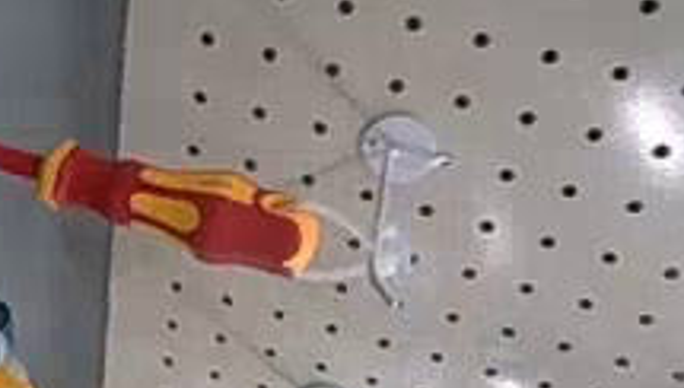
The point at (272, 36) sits 30 centimeters from the camera.
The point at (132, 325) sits 40 centimeters from the camera.
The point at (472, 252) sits 34 centimeters from the camera.
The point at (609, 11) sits 27 centimeters from the camera.
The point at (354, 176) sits 33 centimeters from the camera.
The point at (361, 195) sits 33 centimeters from the camera.
